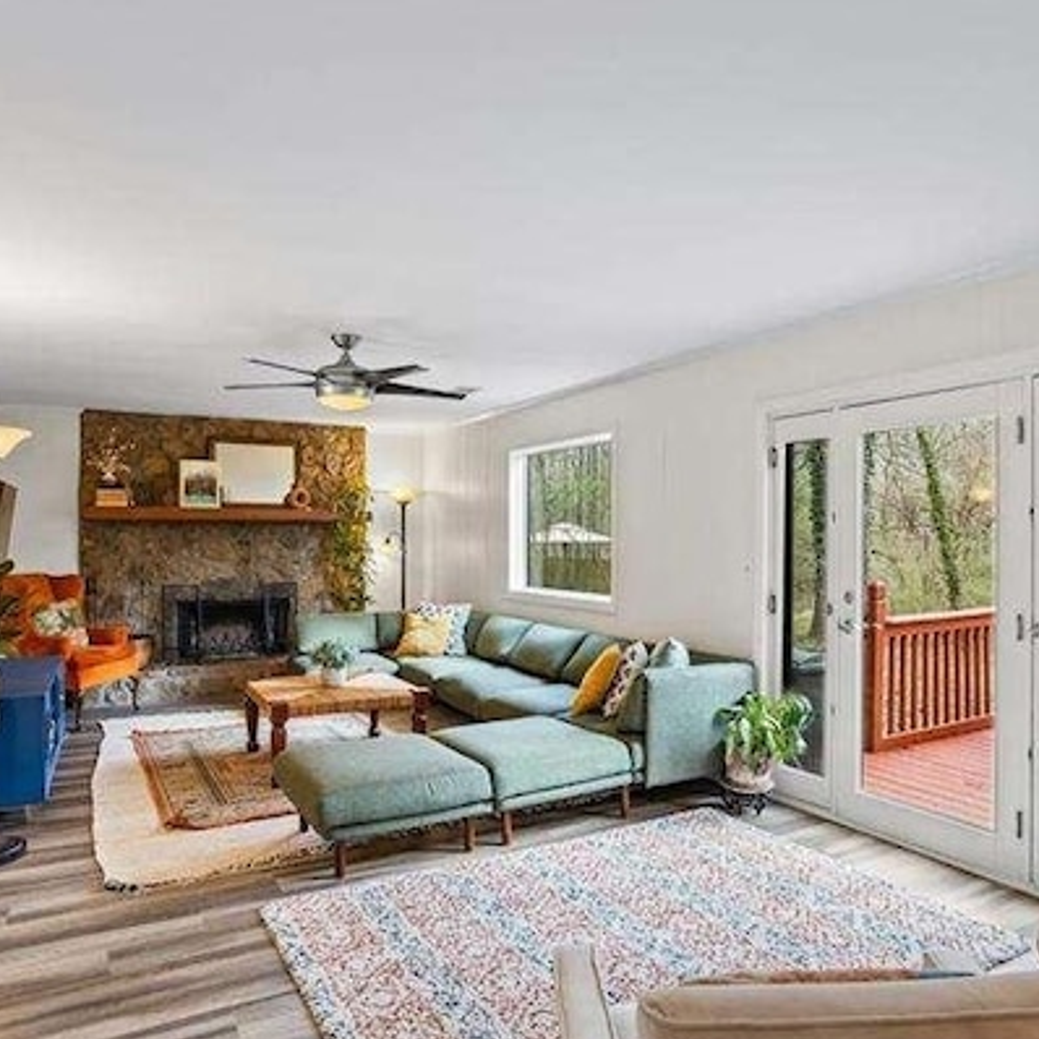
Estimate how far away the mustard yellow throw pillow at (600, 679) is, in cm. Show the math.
Edges: (613, 644), (581, 715)
True size ~ 42.6 cm
Size in the image = sqrt((613 - 581)**2 + (715 - 644)**2) = 78 px
Focal length ~ 850 px
Depth = focal length * true size / size in the image = 850 * 42.6 / 78 = 464.2 cm
